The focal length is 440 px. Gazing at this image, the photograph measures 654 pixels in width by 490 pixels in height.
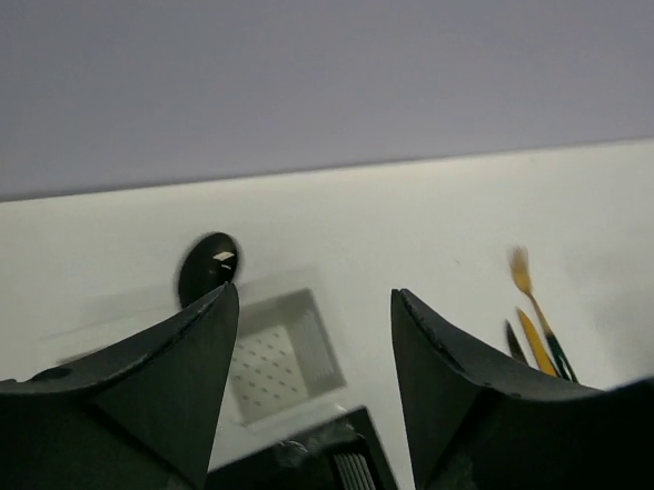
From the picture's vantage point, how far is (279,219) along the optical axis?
19.03 inches

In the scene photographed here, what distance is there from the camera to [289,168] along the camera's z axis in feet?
1.664

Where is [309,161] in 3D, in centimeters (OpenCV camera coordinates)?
(-2.0, -9.7, 50.7)

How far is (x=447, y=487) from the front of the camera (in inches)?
3.06

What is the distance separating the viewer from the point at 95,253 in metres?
0.414

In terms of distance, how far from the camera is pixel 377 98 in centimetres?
43.7

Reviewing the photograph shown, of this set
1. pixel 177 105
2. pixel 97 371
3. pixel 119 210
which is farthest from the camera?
pixel 119 210

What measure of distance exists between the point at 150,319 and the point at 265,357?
0.453 ft

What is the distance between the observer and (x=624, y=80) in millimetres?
536

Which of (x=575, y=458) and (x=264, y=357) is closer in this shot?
(x=575, y=458)

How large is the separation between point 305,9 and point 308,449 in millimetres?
307

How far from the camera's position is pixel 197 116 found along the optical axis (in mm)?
390

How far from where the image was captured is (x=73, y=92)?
33.0 centimetres

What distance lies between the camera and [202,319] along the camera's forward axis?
0.360ft

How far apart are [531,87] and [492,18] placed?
147 mm

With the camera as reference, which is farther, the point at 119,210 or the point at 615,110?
the point at 615,110

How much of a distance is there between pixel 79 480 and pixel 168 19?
1.019ft

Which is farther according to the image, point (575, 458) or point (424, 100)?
point (424, 100)

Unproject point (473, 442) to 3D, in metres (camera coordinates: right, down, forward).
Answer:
(0.021, 0.029, 0.063)

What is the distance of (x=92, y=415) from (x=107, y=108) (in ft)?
1.160

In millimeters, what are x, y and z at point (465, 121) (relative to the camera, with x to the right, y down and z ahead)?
(167, -149, 522)

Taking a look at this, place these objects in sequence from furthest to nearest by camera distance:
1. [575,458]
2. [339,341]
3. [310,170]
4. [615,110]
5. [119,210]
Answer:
[615,110] > [310,170] > [119,210] > [339,341] > [575,458]

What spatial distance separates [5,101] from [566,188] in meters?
0.673
